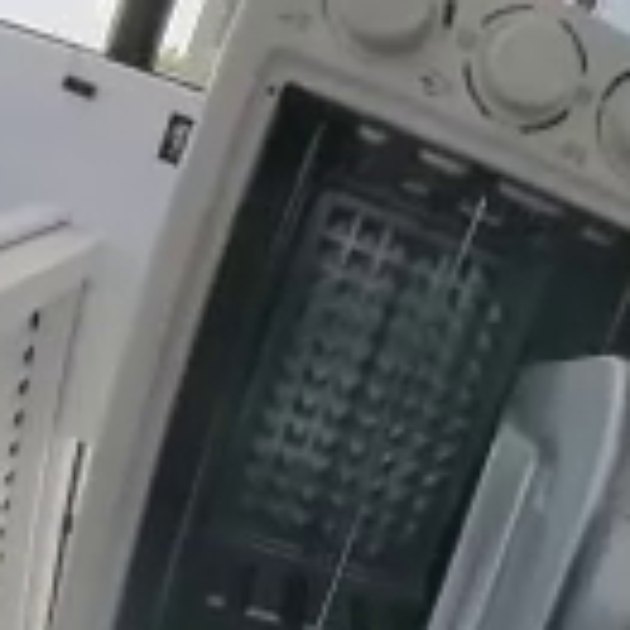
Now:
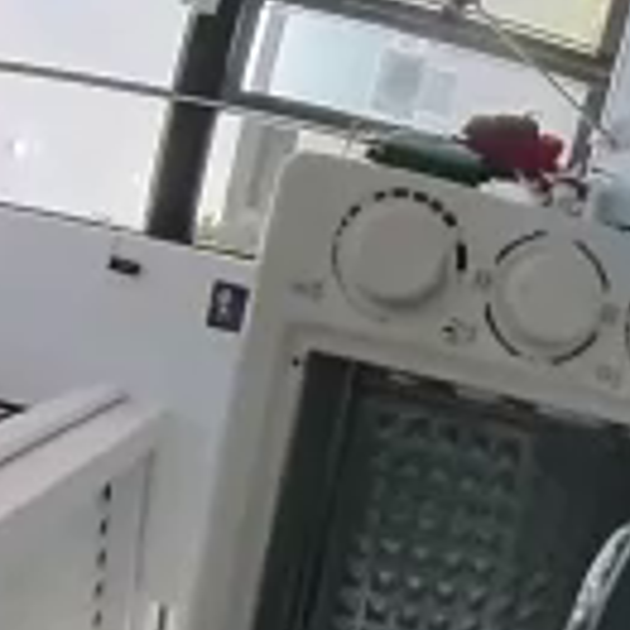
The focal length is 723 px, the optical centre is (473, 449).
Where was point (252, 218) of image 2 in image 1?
[215, 54]
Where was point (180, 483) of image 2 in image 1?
[108, 316]
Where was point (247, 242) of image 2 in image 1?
[206, 74]
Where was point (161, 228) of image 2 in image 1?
[122, 52]
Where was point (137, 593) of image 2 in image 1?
[55, 427]
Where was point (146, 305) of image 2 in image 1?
[97, 129]
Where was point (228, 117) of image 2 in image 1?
out of view
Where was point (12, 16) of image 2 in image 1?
out of view
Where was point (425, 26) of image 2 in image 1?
out of view
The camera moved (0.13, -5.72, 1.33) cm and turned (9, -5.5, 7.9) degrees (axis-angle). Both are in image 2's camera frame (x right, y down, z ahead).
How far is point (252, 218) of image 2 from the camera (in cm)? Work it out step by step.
Match in image 1: (215, 54)
Lens distortion: too large to triangulate
Depth ≈ 412.4 cm
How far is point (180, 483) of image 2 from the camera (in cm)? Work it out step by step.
Match in image 1: (108, 316)
Lens distortion: too large to triangulate
Depth ≈ 436.5 cm
